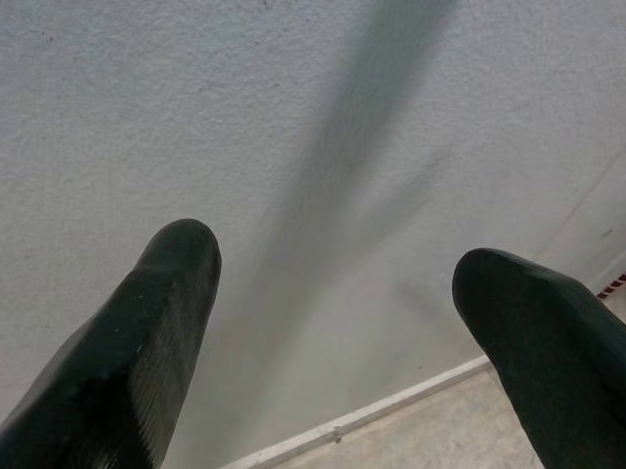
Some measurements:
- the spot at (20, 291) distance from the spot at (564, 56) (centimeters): 31.7
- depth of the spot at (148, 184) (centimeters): 18.1
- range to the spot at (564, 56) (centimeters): 22.4
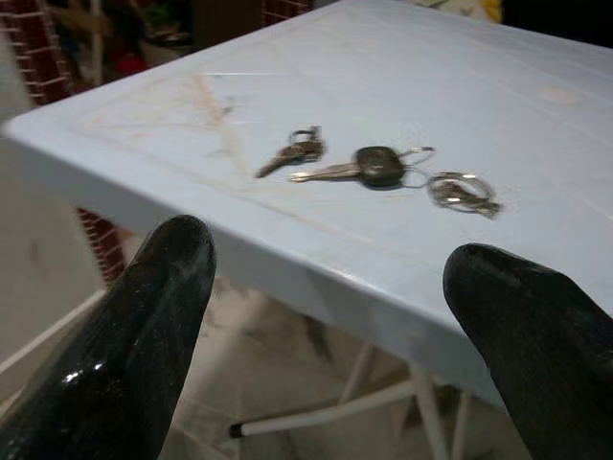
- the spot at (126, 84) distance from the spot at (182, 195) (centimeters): 18.0
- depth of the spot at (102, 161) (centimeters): 24.8
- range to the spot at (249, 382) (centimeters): 86.5
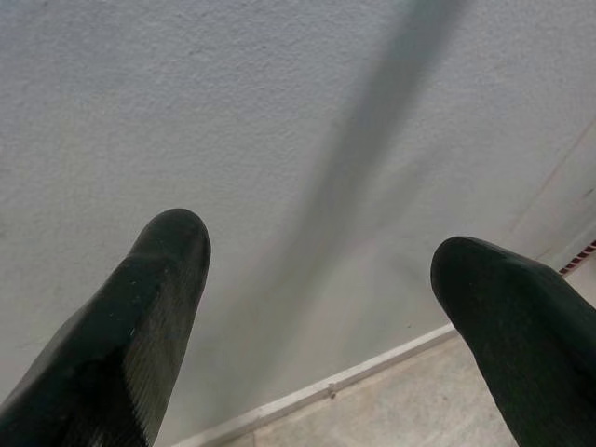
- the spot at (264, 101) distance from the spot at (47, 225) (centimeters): 12.5
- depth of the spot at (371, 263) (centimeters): 36.9
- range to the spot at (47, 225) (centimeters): 18.7
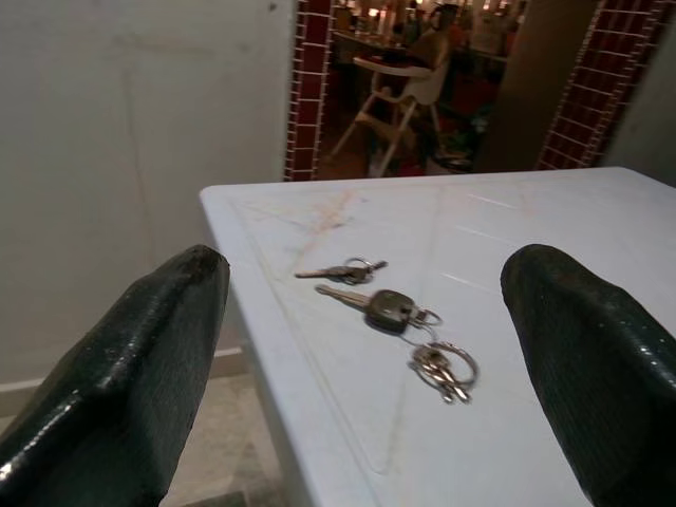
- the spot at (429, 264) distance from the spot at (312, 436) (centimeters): 20.9
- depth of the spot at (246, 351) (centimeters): 28.4
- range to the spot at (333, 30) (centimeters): 79.5
